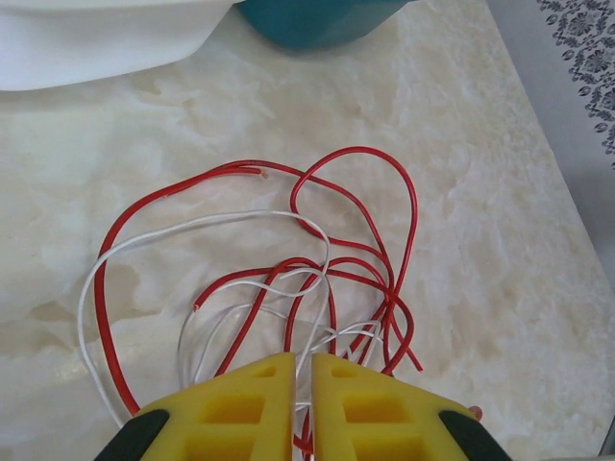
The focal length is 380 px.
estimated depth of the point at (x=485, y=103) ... 43.5 cm
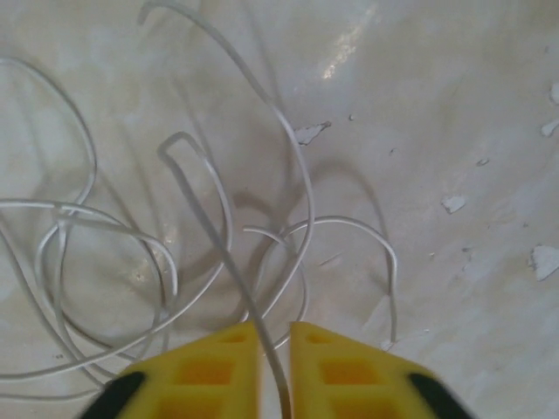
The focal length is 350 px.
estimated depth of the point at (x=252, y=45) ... 10.0 cm
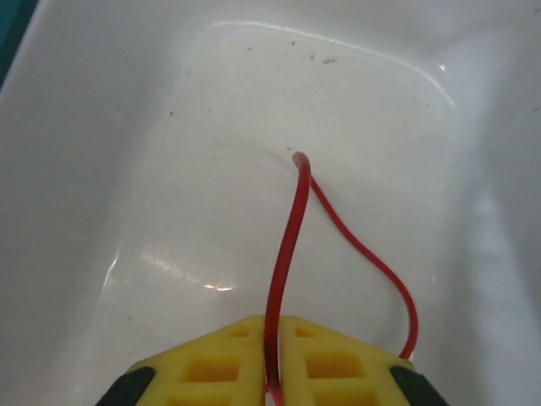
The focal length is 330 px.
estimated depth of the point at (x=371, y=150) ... 14.8 cm
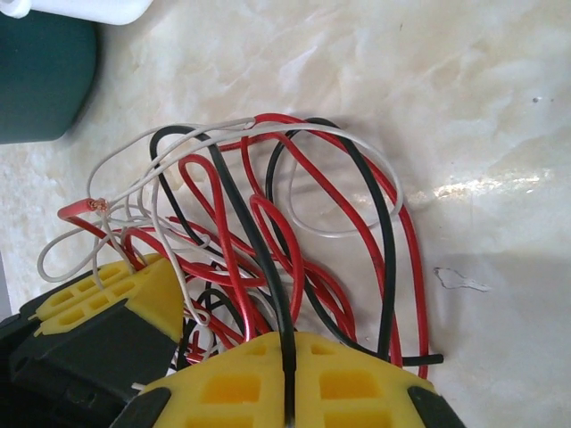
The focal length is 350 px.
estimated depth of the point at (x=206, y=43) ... 18.1 cm
